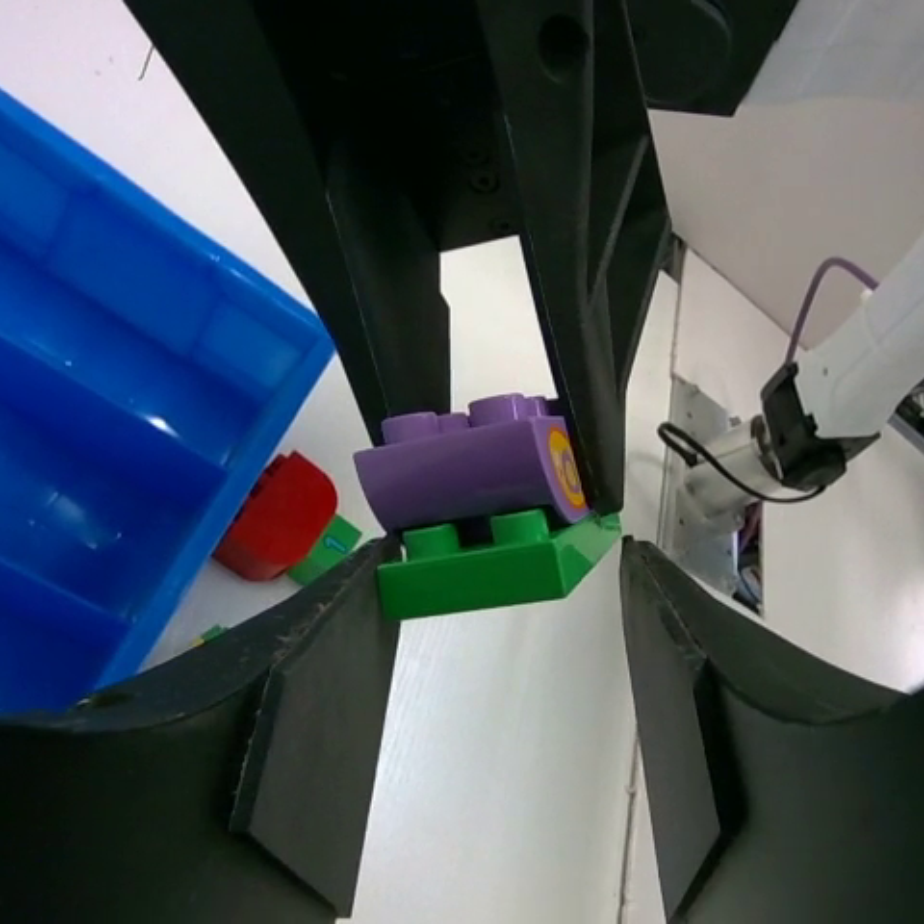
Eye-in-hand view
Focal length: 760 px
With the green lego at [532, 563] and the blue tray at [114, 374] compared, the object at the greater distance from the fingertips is the blue tray.
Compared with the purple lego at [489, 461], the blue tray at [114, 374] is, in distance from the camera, farther.
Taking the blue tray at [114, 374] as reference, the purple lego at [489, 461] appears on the right side in the photo.
